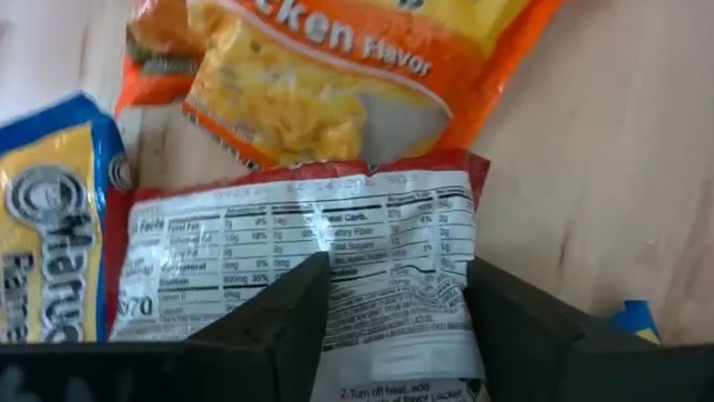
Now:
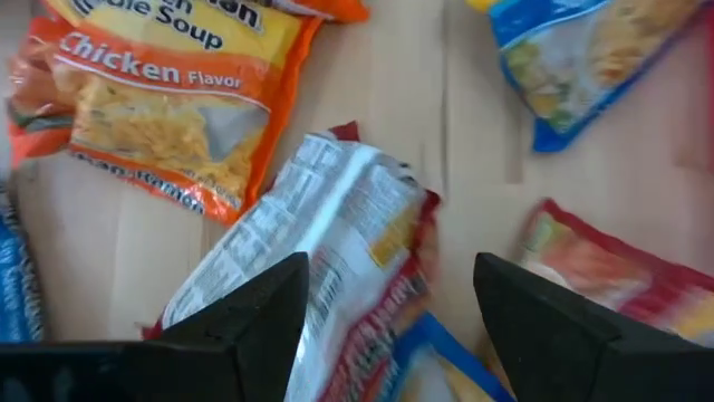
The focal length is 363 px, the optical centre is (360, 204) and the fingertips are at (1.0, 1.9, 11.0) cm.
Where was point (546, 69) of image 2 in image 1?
out of view
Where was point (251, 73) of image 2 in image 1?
[447, 56]
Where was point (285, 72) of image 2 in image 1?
[489, 63]
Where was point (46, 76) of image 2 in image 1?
[178, 4]
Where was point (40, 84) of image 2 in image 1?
[170, 13]
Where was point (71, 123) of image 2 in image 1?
[193, 74]
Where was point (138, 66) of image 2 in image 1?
[302, 15]
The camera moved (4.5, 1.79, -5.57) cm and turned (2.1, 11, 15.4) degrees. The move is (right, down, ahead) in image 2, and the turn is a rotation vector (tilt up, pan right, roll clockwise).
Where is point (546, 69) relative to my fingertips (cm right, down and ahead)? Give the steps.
In image 1: out of view, so can't triangulate
Depth ≈ 18.4 cm
Right of the camera = (x - centre x) × depth / focal length = (546 - 360) × 18.4 / 363 = 9.4 cm
Down from the camera = (y - centre y) × depth / focal length = (69 - 204) × 18.4 / 363 = -6.8 cm
Offset = (right, down, depth) - fingertips = (9.4, -6.8, 18.4) - (1.0, 1.9, 11.0) = (8.4, -8.7, 7.4) cm
Is that point where the fingertips would close? no
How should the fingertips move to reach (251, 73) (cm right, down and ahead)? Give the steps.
In image 1: (447, 56)
Lens distortion: small
Without the rotation = (447, 56) rotated by (-2.1, -11, -15.4) degrees = (337, 65)
Shift in x = 337 - 251 = 86 px
Pixels from centre = 337 - 360 = -23 px
Depth = (focal length × move right - pixels from centre × move ahead) / shift = (363 × 4.5 - (-23) × (-5.57)) / 86 = (1633.5 - 128.11) / 86 = 1505.39 / 86 = 17.5 cm
Right of the camera = (x - centre x) × depth / focal length = (251 - 360) × 17.5 / 363 = -5.3 cm
Down from the camera = (y - centre y) × depth / focal length = (73 - 204) × 17.5 / 363 = -6.3 cm
Offset = (right, down, depth) - fingertips = (-5.3, -6.3, 17.5) - (1.0, 1.9, 11.0) = (-6.3, -8.2, 6.5) cm
Is that point where the fingertips would close? no
